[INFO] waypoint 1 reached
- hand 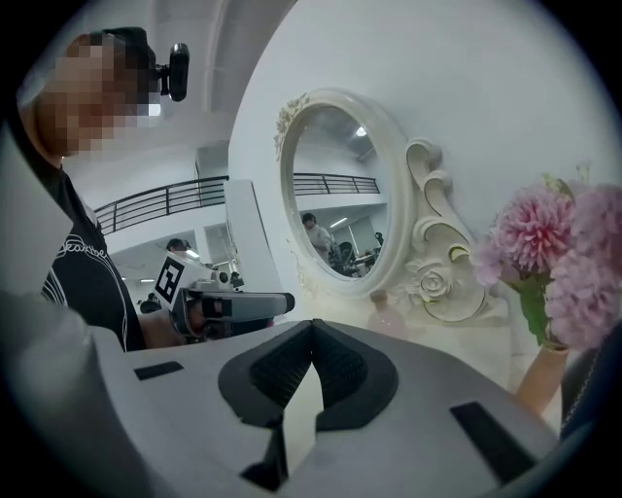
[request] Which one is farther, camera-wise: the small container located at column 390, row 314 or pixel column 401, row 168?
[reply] small container located at column 390, row 314
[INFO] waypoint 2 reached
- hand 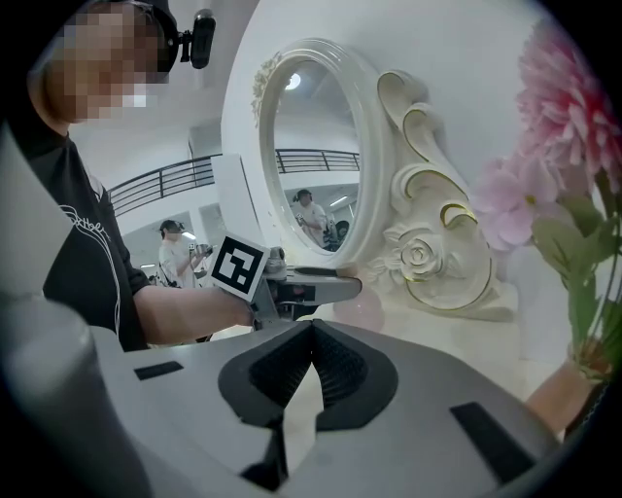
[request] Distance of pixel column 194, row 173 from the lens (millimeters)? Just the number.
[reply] 2759
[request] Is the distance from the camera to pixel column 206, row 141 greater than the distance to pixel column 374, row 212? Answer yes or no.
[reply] Yes
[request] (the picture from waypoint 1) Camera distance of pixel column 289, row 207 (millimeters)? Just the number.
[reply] 630
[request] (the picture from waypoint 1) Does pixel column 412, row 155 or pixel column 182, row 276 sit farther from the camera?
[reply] pixel column 412, row 155
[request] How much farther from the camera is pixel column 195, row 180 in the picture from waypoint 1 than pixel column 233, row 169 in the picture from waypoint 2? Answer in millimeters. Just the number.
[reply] 1907
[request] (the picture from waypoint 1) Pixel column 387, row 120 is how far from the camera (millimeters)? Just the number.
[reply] 196
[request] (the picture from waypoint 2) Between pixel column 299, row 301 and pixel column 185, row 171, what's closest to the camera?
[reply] pixel column 299, row 301
